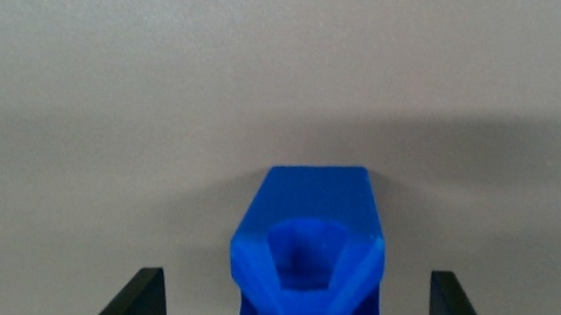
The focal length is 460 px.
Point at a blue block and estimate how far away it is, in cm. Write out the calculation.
Location: (307, 254)
Edges: (232, 272), (382, 272)
Apparent size = 382 - 232 = 150 px
Actual size ≈ 4.6 cm
Distance from the camera = focal length · actual size / apparent size = 460 · 4.6 / 150 = 14.1 cm
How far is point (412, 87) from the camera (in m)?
0.209
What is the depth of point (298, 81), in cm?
20.9
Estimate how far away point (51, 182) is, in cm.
21.7
